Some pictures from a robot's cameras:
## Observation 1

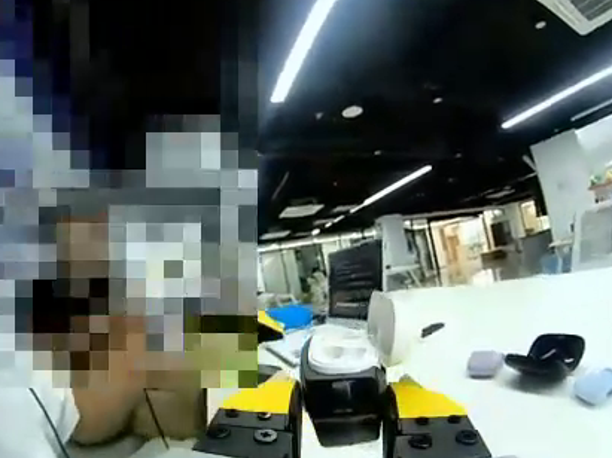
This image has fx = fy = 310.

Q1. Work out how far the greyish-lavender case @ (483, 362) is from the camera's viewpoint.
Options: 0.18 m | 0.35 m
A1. 0.35 m

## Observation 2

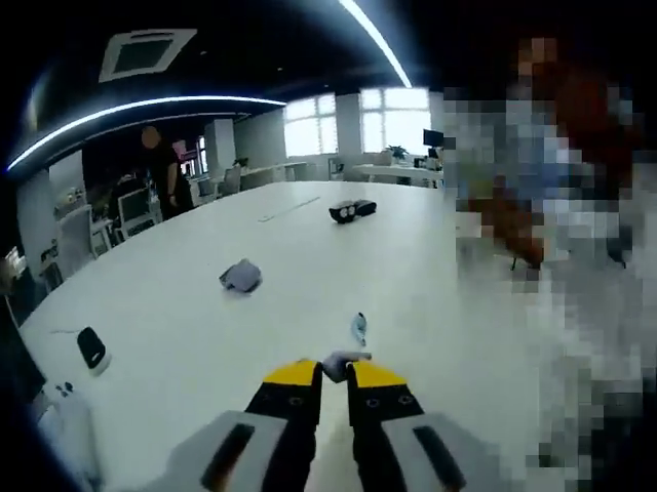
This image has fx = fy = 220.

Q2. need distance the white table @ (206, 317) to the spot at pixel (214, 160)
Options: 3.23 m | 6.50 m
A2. 6.50 m

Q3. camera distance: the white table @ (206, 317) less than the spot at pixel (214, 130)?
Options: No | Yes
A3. Yes

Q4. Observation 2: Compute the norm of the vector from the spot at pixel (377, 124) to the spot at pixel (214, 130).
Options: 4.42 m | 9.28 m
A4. 4.42 m

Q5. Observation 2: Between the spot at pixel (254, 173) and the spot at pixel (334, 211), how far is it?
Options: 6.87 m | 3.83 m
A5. 3.83 m

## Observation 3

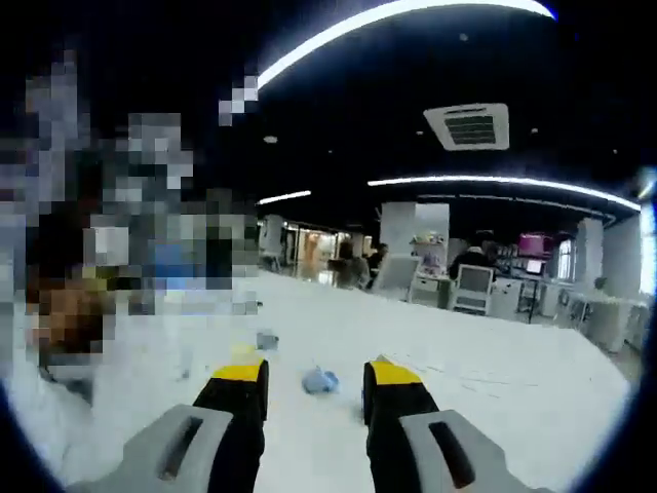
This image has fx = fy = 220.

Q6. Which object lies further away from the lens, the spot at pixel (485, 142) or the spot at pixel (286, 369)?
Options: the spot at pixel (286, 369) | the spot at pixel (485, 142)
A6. the spot at pixel (485, 142)

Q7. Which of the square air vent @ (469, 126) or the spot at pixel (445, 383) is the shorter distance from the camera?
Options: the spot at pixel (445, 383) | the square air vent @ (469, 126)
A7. the spot at pixel (445, 383)

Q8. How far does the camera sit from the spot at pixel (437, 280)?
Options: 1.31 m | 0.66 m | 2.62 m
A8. 2.62 m

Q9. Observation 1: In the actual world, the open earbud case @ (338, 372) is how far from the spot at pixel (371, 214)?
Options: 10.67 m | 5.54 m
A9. 5.54 m

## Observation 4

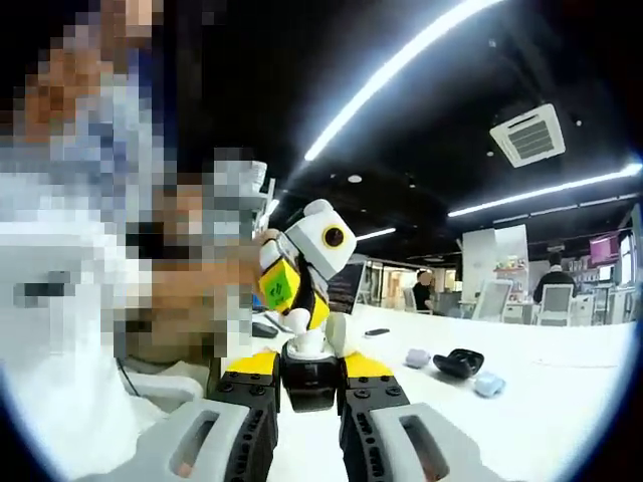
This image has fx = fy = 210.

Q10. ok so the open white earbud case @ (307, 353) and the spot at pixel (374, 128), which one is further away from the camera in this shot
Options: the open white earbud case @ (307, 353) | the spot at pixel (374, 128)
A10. the spot at pixel (374, 128)

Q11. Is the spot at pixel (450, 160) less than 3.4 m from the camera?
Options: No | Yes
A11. Yes

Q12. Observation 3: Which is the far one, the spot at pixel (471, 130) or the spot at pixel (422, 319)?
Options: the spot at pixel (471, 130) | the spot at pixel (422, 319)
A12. the spot at pixel (471, 130)

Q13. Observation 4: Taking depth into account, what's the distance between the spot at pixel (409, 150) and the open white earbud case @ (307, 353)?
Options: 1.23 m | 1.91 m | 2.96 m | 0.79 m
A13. 2.96 m

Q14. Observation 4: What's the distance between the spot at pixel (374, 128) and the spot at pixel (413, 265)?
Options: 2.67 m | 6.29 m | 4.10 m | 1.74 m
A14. 4.10 m

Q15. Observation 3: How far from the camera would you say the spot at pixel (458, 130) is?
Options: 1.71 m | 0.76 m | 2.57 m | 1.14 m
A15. 1.71 m

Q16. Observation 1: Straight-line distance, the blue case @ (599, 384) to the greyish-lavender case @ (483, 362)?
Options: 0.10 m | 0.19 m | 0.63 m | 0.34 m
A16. 0.19 m

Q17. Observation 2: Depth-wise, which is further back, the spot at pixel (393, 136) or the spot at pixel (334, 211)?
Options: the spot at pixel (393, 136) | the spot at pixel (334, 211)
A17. the spot at pixel (393, 136)

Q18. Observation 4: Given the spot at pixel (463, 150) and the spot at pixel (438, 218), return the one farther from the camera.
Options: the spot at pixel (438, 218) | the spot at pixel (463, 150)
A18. the spot at pixel (438, 218)

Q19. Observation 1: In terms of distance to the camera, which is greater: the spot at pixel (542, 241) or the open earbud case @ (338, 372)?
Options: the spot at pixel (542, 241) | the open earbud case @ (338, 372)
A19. the spot at pixel (542, 241)

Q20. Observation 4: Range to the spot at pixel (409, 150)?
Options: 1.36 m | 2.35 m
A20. 2.35 m

